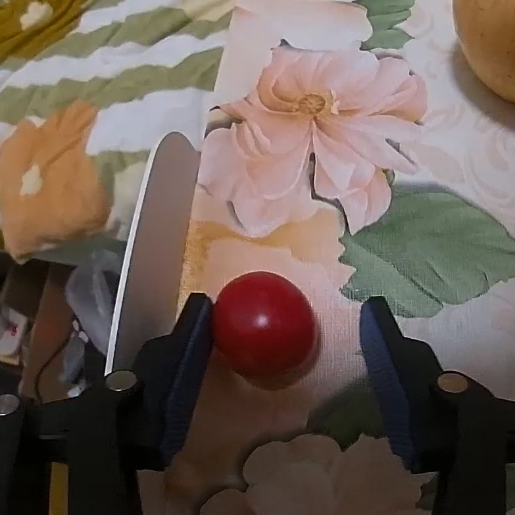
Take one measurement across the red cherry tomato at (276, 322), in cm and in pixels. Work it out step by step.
Actual span ≈ 3.0 cm
Opposite edges: (221, 357), (308, 302)
Span in the image = √((308 − 221)² + (357 − 302)²) = 103 px
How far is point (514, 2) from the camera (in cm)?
10.7
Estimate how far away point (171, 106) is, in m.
0.44
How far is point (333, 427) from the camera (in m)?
0.11
